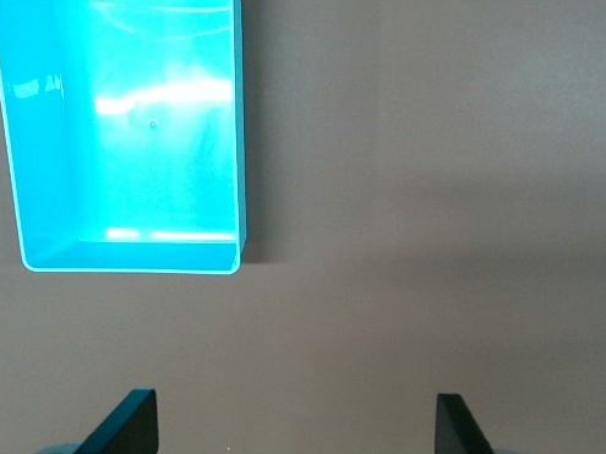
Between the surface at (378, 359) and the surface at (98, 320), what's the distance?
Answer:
Somewhere around 38.5 cm.
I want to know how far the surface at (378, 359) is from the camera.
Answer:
Close to 64.2 cm.
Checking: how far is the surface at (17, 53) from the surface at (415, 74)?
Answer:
It's about 44.4 cm.
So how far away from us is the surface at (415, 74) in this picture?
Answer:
Somewhere near 56.8 cm.
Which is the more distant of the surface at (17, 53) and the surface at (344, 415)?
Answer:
The surface at (344, 415) lies farther out.
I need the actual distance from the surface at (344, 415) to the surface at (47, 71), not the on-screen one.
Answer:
Looks like 58.2 cm.
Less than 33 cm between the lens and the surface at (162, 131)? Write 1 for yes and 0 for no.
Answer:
0
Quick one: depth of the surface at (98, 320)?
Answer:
65.0 cm.
